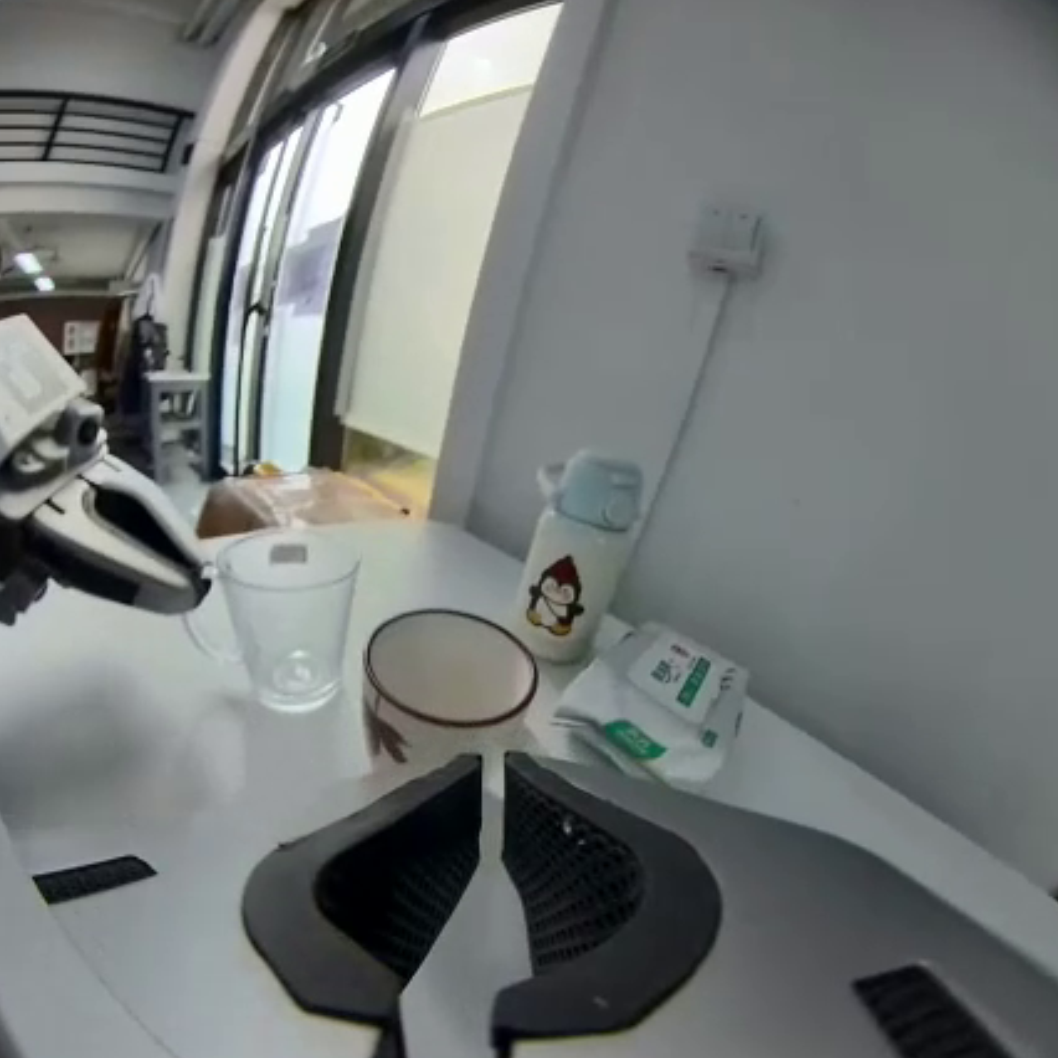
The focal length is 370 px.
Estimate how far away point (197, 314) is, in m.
2.338
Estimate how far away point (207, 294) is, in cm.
215.8
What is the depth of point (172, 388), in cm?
199.6
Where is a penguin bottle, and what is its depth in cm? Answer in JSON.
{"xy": [577, 565], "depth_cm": 29.0}
